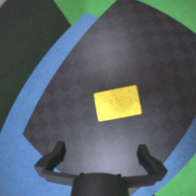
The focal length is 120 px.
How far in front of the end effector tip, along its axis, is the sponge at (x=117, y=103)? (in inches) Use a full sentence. Only counting the approach direction, the sponge at (x=117, y=103) is forward of the fingertip plane by 4.3 in.
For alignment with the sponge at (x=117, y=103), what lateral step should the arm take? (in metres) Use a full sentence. The arm's lateral step to align the jaws with the sponge at (x=117, y=103) is 0.031 m right.
